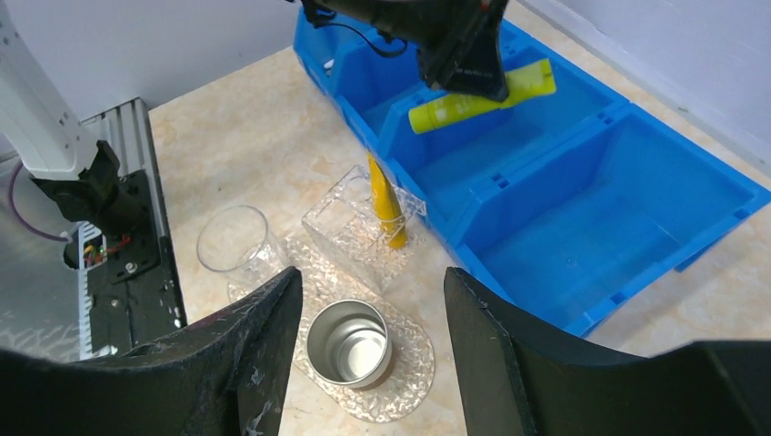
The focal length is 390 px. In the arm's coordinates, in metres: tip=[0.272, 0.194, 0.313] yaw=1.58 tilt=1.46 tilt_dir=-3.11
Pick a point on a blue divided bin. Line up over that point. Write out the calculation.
Blue divided bin: pixel (582, 202)
Spot straight below the gripper: (421, 403)
Error right in the image ≈ 0.209 m
Error up in the image ≈ 0.220 m
Image right, in the arm's axes = (cos(yaw), sin(yaw)) = (cos(1.58), sin(1.58)) = (-0.009, 1.000)
Image up, in the arm's axes = (-sin(yaw), cos(yaw)) = (-1.000, -0.009)
Move = error right × image right + error up × image up = 0.209 × (-0.009, 1.000) + 0.220 × (-1.000, -0.009) = (-0.222, 0.207) m
Goal = tip + move = (0.272, 0.194) + (-0.222, 0.207) = (0.050, 0.401) m
Distance to move = √((-0.222)² + 0.207²) = 0.304 m
Lined up to begin with (within 0.02 m)? 0.304 ≥ 0.02, so no
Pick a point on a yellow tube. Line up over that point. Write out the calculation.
Yellow tube: pixel (531, 84)
Spot straight below the gripper: (421, 403)
Error right in the image ≈ 0.127 m
Error up in the image ≈ 0.248 m
Image right, in the arm's axes = (cos(yaw), sin(yaw)) = (cos(1.58), sin(1.58)) = (-0.009, 1.000)
Image up, in the arm's axes = (-sin(yaw), cos(yaw)) = (-1.000, -0.009)
Move = error right × image right + error up × image up = 0.127 × (-0.009, 1.000) + 0.248 × (-1.000, -0.009) = (-0.249, 0.125) m
Goal = tip + move = (0.272, 0.194) + (-0.249, 0.125) = (0.023, 0.319) m
Distance to move = √((-0.249)² + 0.125²) = 0.279 m
Lined up to begin with (within 0.02 m)? 0.279 ≥ 0.02, so no
